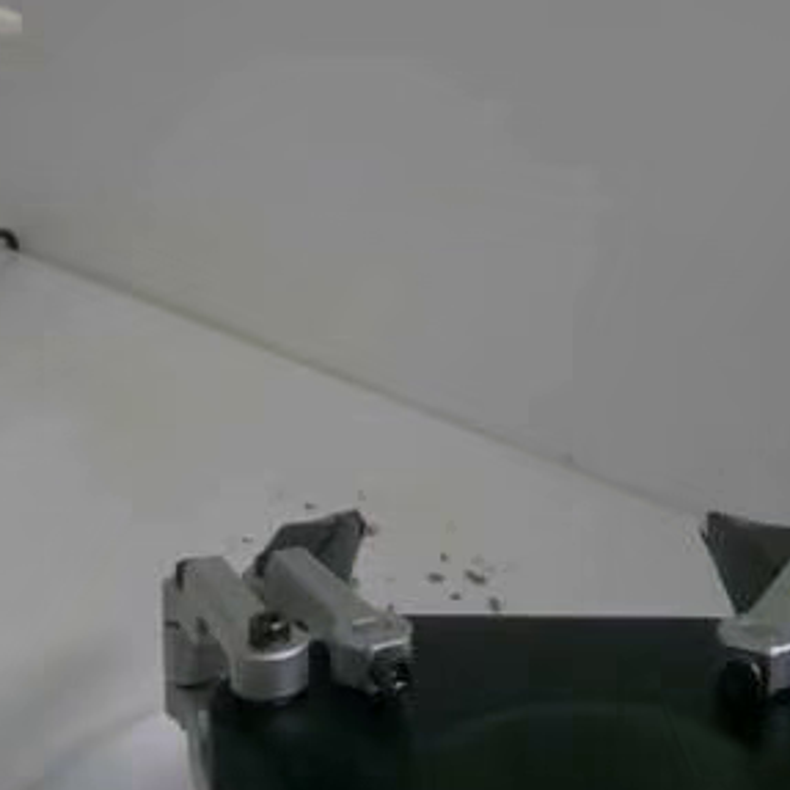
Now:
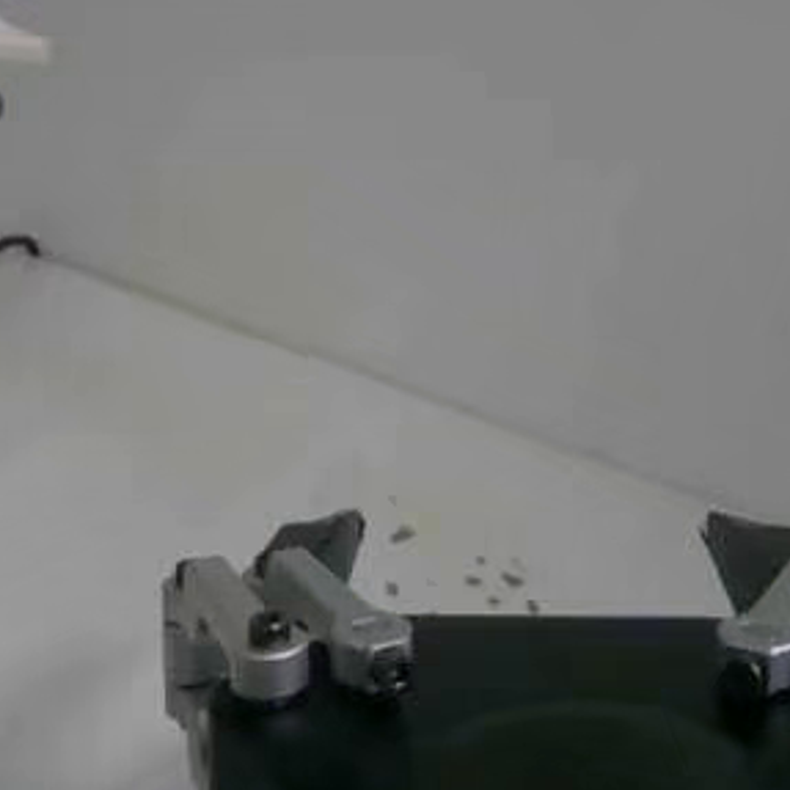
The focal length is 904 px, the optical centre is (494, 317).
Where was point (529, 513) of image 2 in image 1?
[497, 512]
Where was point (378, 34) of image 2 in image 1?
[360, 37]
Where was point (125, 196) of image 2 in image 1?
[105, 193]
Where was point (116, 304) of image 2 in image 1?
[93, 299]
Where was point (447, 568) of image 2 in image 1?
[409, 565]
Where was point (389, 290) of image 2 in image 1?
[365, 291]
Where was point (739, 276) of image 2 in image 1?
[710, 283]
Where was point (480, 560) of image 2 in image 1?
[443, 556]
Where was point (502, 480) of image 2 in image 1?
[471, 480]
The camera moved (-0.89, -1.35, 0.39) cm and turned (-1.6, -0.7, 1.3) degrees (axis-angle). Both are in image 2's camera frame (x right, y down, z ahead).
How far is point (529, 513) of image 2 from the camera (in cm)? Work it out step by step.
Match in image 1: (497, 512)
Lens distortion: small
With the camera's turn undone = (497, 512) rotated by (1.6, 0.7, -1.3) degrees = (512, 486)
Parallax in y = 486 - 513 = -27 px
Pixels from centre = 486 - 317 = 169 px
Depth = (focal length · move down - pixels from centre · move ahead) / parallax = (904 · (-1.35) - 169 · 0.39) / (-27) = (-1220.4 - 65.91) / (-27) = -1286.31 / (-27) = 47.6 cm
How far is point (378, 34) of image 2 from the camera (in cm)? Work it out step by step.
Match in image 1: (360, 37)
Lens distortion: small
With the camera's turn undone = (360, 37) rotated by (1.6, 0.7, -1.3) degrees = (363, 13)
Parallax in y = 13 - 34 = -21 px
Pixels from centre = 13 - 317 = -304 px
Depth = (focal length · move down - pixels from centre · move ahead) / parallax = (904 · (-1.35) - (-304) · 0.39) / (-21) = (-1220.4 - (-118.56)) / (-21) = -1101.84 / (-21) = 52.5 cm
